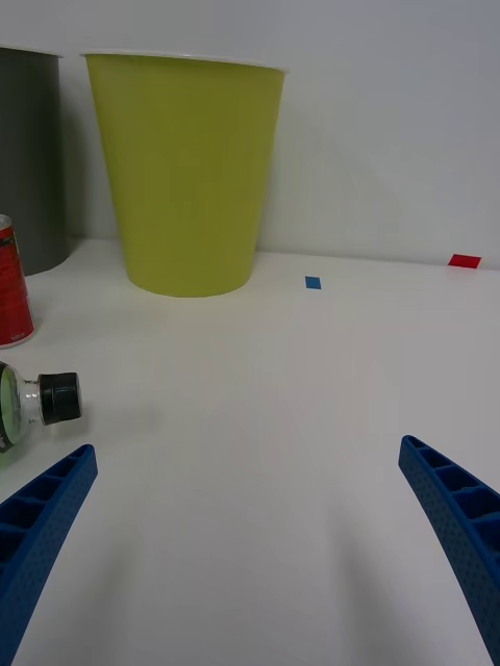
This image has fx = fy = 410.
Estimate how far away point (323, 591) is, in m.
0.203
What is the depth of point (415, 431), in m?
0.307
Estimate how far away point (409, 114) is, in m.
0.514
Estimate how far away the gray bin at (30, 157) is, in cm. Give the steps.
True size ≈ 22.6 cm
Edge pixels: (25, 51), (36, 272)
Apparent size = √((36 - 25)² + (272 - 51)²) = 221 px
Depth = focal length · true size / apparent size = 410 · 22.6 / 221 = 41.9 cm
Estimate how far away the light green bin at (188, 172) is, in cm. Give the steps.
True size ≈ 22.9 cm
Edge pixels: (166, 295), (184, 57)
Apparent size = √((184 - 166)² + (295 - 57)²) = 239 px
Depth = focal length · true size / apparent size = 410 · 22.9 / 239 = 39.3 cm
